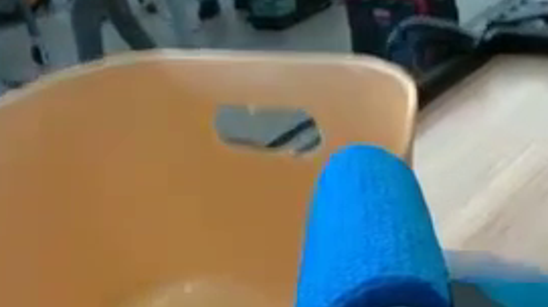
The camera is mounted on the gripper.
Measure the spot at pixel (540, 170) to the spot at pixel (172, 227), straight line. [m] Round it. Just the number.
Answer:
0.21
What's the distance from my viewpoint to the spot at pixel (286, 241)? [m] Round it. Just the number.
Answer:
0.30
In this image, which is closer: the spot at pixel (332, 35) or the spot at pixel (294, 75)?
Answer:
spot at pixel (294, 75)
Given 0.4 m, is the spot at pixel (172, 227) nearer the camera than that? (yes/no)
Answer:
yes
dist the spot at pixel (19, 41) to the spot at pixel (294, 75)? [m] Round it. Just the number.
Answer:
4.49
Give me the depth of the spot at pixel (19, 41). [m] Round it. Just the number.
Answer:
4.40
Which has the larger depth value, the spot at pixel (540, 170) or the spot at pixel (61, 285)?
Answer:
spot at pixel (540, 170)
